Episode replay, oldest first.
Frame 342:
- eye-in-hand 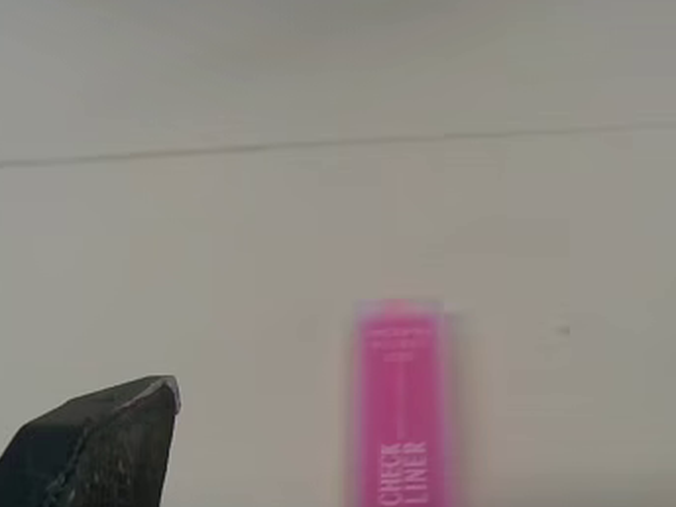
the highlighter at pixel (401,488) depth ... 6.4 inches
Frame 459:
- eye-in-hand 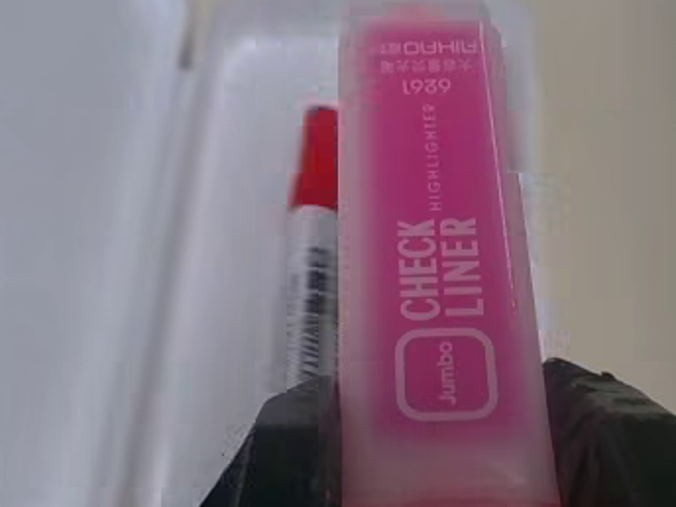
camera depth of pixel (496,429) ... 3.5 inches
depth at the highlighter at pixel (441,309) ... 3.8 inches
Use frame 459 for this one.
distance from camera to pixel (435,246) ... 4.0 inches
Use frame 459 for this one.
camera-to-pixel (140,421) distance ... 6.7 inches
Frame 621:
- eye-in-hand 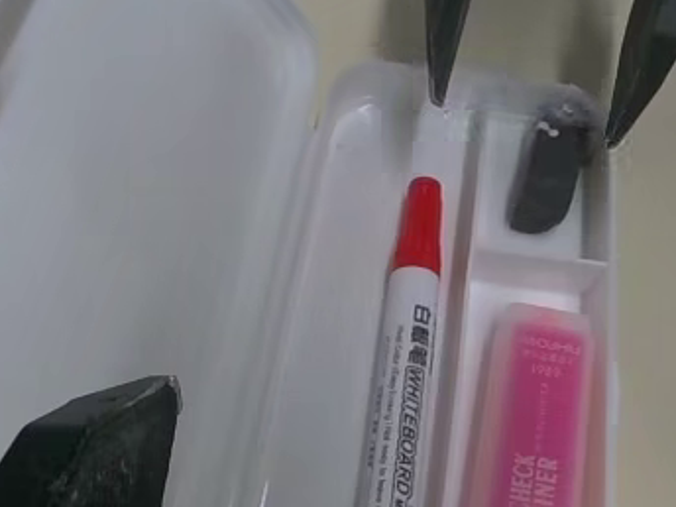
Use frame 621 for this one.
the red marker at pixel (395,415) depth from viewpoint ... 7.2 inches
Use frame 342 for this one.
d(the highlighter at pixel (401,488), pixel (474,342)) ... 2.1 inches
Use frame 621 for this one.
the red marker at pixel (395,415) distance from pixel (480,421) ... 0.9 inches
